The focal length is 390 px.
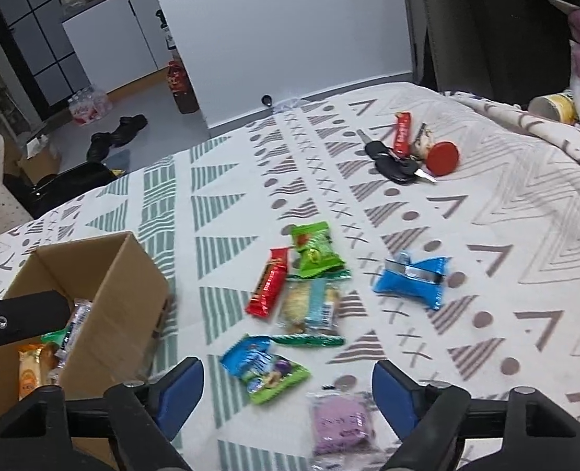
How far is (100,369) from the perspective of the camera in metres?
0.267

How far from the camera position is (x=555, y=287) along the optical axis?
28.4 centimetres

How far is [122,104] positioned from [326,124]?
2.320 m

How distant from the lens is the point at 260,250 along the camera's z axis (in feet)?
1.380

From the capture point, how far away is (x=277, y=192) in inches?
18.82

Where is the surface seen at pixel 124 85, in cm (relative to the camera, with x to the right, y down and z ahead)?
(-118.0, -110.1, 248.9)

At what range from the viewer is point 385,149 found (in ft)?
1.602

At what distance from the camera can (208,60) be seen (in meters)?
1.410

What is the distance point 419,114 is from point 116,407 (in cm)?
53.1

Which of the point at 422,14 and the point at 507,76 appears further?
the point at 422,14

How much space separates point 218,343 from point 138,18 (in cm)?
261.9

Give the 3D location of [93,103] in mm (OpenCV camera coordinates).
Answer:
(-1310, -915, 2287)

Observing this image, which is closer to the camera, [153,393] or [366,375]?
[153,393]

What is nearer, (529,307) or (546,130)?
(529,307)

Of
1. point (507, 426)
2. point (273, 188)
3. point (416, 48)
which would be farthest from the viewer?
point (416, 48)

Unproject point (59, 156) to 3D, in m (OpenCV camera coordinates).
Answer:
(-1.374, -0.505, 2.023)

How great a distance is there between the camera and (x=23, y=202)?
1.170 meters

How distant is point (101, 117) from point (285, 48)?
1.545 m

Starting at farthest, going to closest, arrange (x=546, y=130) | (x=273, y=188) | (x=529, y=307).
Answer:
(x=273, y=188)
(x=546, y=130)
(x=529, y=307)

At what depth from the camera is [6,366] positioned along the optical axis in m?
0.309

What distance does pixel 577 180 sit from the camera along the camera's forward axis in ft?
1.037

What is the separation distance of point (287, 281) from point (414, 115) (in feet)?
1.030

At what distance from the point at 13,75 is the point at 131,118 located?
179.9cm
